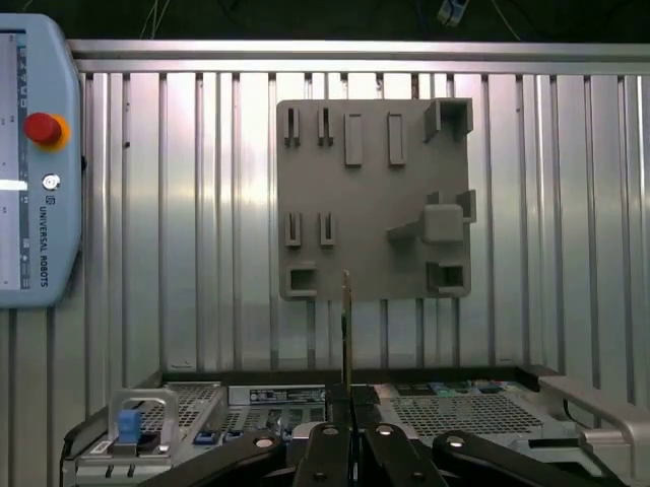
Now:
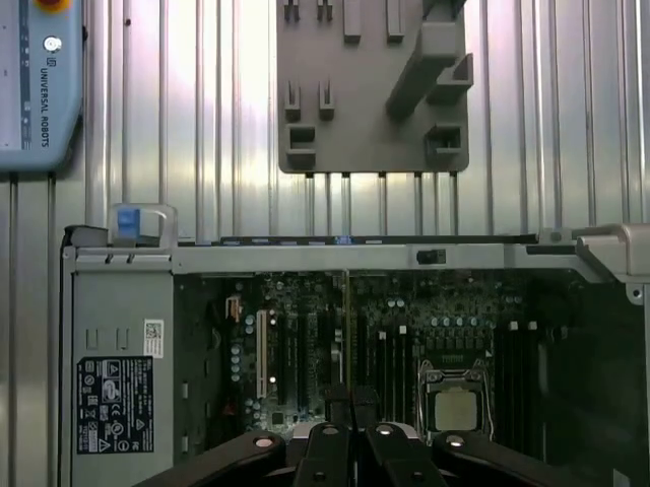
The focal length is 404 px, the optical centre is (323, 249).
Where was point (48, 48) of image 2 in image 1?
[47, 186]
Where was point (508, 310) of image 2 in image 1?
hidden
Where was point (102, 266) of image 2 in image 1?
[102, 480]
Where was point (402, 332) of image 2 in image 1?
hidden
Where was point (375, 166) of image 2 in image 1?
[376, 296]
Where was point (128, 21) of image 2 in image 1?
[127, 144]
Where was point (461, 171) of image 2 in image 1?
[463, 297]
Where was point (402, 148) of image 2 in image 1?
[404, 276]
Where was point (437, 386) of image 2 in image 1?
out of view
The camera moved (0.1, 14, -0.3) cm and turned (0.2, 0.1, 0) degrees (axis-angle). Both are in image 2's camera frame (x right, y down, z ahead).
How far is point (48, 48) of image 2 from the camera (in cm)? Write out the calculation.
Same point in image 1: (47, 186)
Lens distortion: small
With the camera's turn undone = (47, 186) rotated by (-0.2, -0.1, 0) degrees = (46, 187)
Disparity in y = 187 - 48 = 139 px
Pixels from centre = 187 - 249 = -62 px
Depth = (focal length * move down - pixels from centre * move ahead) / disparity = (404 * 14 - (-62) * (-0.3)) / 139 = (5656 - 18.6) / 139 = 5637.4 / 139 = 40.6 cm
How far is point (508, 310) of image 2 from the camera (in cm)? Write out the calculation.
Same point in image 1: hidden, so can't triangulate
Depth ~ 42.1 cm
